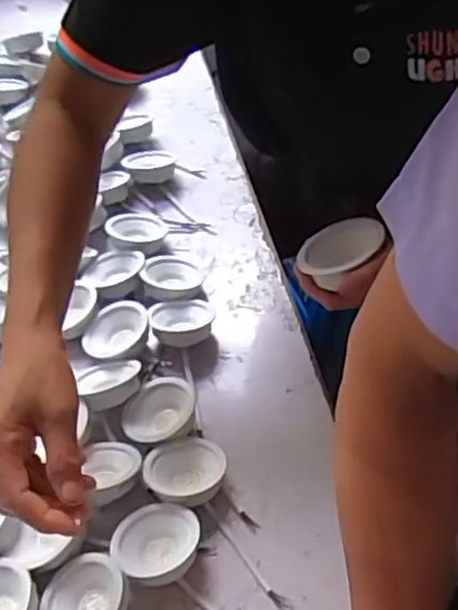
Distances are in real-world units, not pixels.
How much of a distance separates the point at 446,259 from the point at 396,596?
212mm

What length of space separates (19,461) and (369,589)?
22.4 centimetres

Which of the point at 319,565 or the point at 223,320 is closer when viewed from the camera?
the point at 319,565

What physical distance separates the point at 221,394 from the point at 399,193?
37.6 centimetres

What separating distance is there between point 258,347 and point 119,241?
0.698 feet

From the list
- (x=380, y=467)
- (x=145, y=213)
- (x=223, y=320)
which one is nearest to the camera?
(x=380, y=467)

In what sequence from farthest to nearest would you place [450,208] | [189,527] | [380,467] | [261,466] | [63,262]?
[261,466]
[189,527]
[63,262]
[380,467]
[450,208]

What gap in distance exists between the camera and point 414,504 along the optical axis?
1.327 ft

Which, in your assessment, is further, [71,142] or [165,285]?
[165,285]

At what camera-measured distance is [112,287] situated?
76.1cm

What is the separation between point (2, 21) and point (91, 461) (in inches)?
40.78

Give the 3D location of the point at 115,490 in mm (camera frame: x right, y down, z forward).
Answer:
(-96, 158, 583)

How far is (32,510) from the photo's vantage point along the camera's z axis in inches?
16.26

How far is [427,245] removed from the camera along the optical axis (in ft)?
1.049

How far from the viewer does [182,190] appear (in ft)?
3.059

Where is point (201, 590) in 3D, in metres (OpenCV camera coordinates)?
(-0.022, 0.234, 0.555)

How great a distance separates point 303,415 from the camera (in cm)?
66.7

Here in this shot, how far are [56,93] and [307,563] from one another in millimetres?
432

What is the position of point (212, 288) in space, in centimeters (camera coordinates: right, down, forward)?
(-1.9, -1.9, 79.6)

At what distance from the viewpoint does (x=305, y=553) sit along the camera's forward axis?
22.45 inches

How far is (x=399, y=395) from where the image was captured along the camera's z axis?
15.63 inches

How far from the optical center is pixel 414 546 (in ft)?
1.320
